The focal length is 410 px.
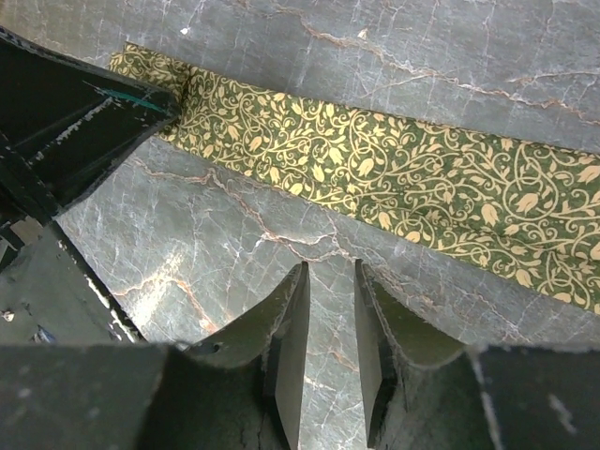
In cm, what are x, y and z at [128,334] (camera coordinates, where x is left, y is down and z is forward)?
(10.6, 6.8, 26.3)

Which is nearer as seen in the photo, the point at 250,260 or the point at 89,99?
the point at 89,99

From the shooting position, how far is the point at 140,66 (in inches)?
8.87

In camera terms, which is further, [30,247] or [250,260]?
[30,247]

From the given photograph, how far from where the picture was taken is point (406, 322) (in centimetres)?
8.8

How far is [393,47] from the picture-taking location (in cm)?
17.0

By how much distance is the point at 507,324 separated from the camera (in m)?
0.153

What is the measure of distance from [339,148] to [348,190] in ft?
0.060

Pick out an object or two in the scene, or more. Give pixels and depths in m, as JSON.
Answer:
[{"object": "worktop", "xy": [521, 56], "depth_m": 0.146}]

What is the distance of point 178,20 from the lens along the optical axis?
229mm

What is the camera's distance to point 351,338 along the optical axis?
18.7 centimetres

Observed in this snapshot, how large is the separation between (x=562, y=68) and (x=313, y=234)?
0.121 meters

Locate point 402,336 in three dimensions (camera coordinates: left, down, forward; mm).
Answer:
(-21, 22, 80)

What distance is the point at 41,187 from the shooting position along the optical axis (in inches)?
5.95

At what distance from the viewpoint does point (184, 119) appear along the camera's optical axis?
0.729 feet

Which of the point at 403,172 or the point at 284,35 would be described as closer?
the point at 403,172

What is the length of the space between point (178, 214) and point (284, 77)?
0.320 feet

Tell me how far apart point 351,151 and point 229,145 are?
0.068 metres
